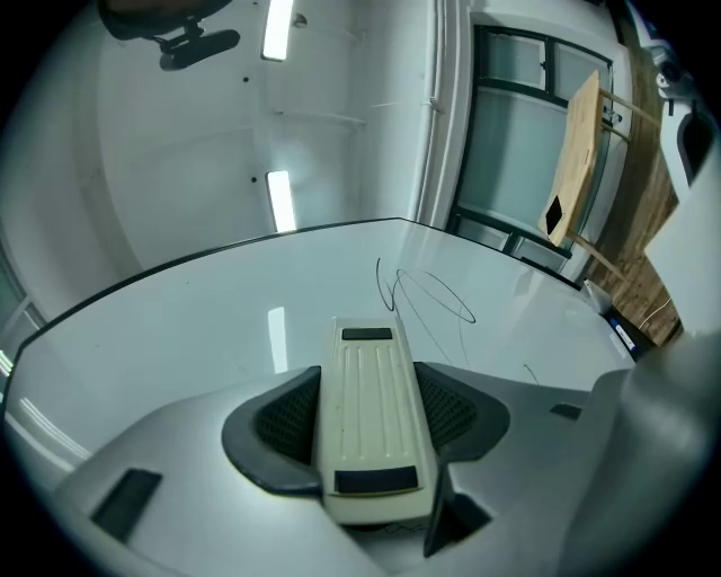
In camera coordinates, the scribble at column 427, row 295 has a depth of 0.21 metres.
In this image, the depth of point column 260, row 198 is roughly 1.68 metres.
The depth of the eraser at column 370, row 411 is 0.07 metres.
Judging by eye, point column 375, row 136 is 1.77 metres from the camera.
Point column 254, row 287 lies at a distance from the scribble at column 427, row 295 of about 0.21 metres.
